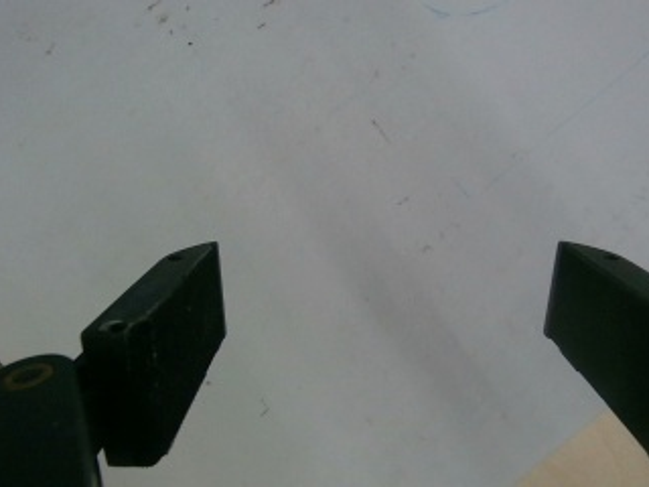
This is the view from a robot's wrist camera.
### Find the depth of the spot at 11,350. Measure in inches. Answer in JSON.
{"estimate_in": 9.6}

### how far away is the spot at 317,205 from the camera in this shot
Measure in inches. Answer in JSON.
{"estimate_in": 9.2}

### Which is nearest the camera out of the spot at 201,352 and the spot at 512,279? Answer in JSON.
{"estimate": "spot at 201,352"}

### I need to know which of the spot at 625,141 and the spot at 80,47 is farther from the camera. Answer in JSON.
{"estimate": "spot at 80,47"}

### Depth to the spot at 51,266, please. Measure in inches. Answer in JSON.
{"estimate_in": 9.7}

